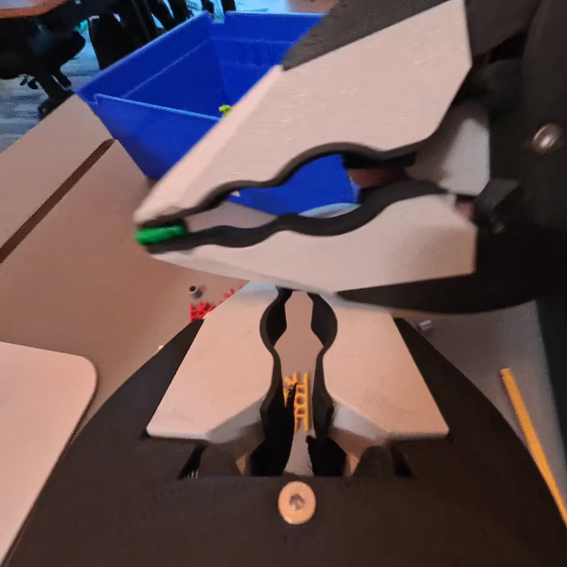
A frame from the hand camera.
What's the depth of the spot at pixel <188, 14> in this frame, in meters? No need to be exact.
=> 2.55 m or so.
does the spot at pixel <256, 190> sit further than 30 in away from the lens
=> no
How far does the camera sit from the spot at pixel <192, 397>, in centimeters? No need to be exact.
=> That's 7 cm.
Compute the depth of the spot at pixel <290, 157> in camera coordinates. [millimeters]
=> Looks like 80 mm.
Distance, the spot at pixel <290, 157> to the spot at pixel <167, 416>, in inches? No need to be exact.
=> Roughly 3 in.
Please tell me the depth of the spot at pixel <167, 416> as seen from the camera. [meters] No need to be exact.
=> About 0.07 m.
